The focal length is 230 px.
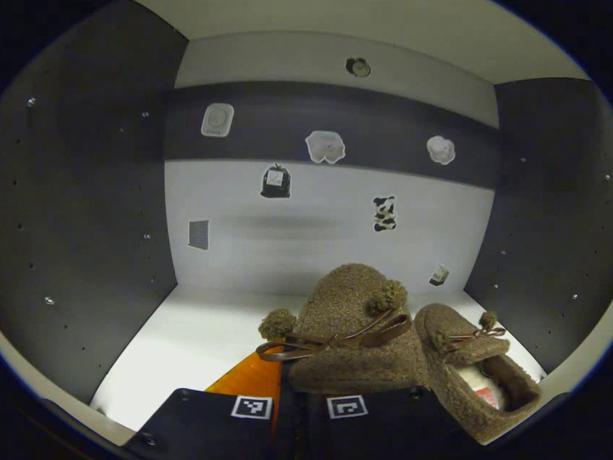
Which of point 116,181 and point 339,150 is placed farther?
point 339,150

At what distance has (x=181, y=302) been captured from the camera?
26.4 cm

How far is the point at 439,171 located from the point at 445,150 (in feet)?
0.12

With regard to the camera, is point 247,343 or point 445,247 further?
point 445,247

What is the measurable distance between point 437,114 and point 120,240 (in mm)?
431

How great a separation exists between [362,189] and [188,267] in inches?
11.33

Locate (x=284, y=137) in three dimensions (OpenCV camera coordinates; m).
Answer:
(-0.027, -0.131, 0.267)

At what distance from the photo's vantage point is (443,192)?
306 millimetres

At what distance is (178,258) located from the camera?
31.4 centimetres

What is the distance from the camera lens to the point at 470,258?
352 mm

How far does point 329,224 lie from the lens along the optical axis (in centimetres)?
31.1

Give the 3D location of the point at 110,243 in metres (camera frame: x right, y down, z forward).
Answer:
(-0.185, 0.015, 0.160)

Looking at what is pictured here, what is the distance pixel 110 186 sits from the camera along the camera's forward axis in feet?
0.50

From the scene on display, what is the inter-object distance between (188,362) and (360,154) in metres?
0.34

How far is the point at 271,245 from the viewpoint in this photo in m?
0.32

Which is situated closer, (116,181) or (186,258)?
(116,181)

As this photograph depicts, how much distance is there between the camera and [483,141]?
267mm
